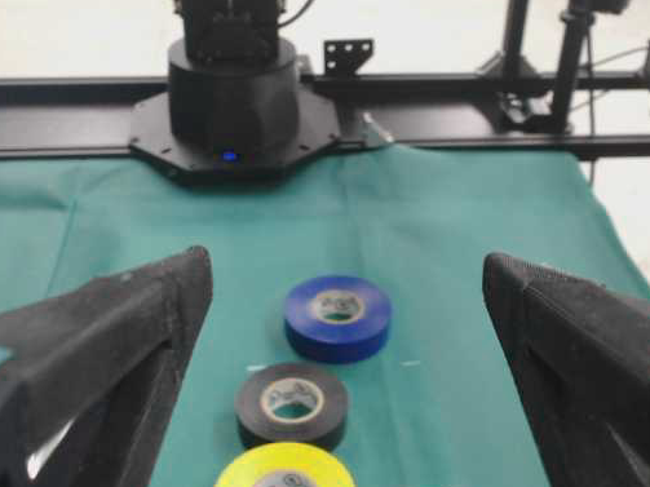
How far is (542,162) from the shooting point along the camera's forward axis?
0.807 metres

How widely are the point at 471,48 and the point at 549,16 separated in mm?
336

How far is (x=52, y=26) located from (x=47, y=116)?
89.35 inches

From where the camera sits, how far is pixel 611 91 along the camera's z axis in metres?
0.989

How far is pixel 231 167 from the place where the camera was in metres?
0.754

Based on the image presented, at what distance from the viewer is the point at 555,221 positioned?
0.724 meters

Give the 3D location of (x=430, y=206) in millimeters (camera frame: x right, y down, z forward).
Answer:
(95, -34, 737)

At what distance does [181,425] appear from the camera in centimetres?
50.6

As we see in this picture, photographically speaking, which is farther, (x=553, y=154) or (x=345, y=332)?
(x=553, y=154)

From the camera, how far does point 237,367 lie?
1.810 feet

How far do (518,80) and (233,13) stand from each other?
1.231 ft

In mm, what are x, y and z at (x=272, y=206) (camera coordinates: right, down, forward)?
(-47, -33, 730)

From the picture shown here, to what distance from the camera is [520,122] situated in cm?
89.0

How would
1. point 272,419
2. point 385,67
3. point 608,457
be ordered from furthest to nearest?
point 385,67 → point 272,419 → point 608,457

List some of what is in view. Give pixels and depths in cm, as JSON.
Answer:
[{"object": "tape", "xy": [283, 481], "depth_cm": 45.3}]

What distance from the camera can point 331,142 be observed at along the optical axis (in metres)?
0.805

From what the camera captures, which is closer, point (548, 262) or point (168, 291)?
point (168, 291)

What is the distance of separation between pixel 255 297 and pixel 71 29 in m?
2.587
